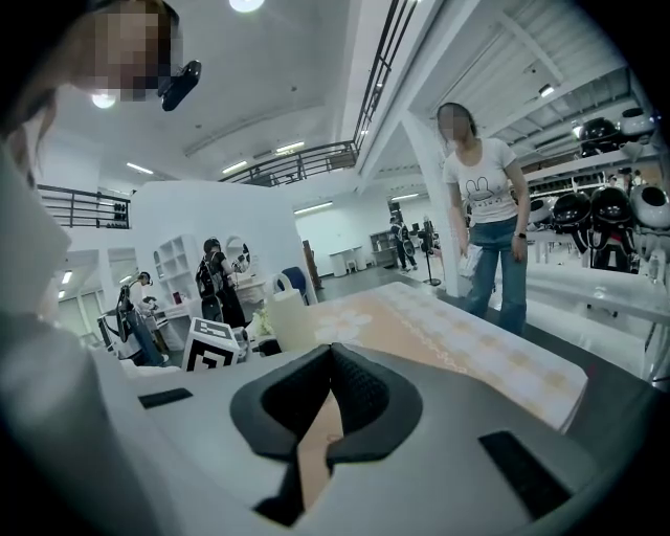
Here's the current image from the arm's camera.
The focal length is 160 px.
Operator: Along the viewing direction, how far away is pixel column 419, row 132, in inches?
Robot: 55 inches.
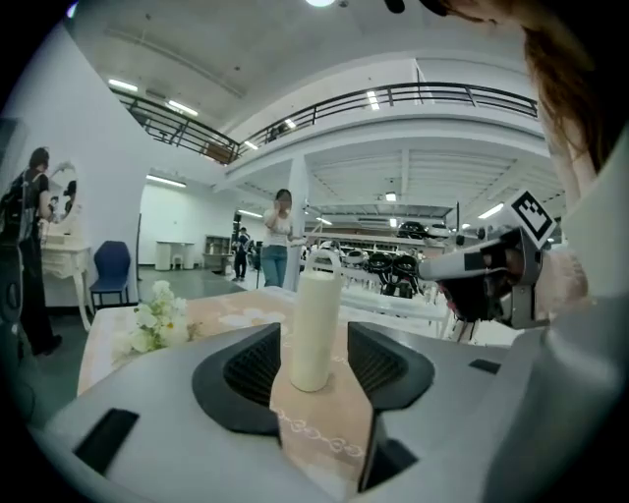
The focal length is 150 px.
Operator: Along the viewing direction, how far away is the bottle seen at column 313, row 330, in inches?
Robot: 7 inches.
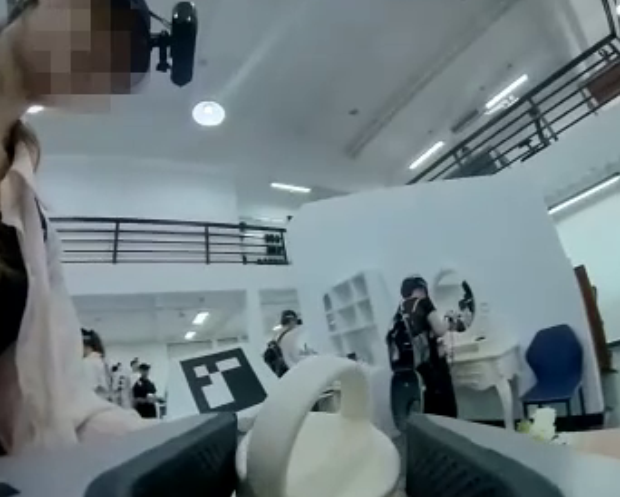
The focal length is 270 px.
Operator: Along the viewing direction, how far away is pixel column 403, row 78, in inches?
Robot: 206 inches.
